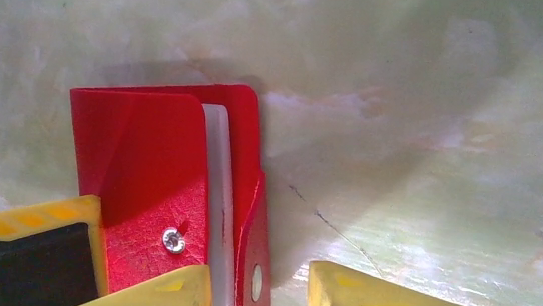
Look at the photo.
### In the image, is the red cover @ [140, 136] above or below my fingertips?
above

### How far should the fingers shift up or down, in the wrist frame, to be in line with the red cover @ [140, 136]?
up 1.1 centimeters

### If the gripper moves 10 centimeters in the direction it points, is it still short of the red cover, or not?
no

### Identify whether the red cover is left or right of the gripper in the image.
left

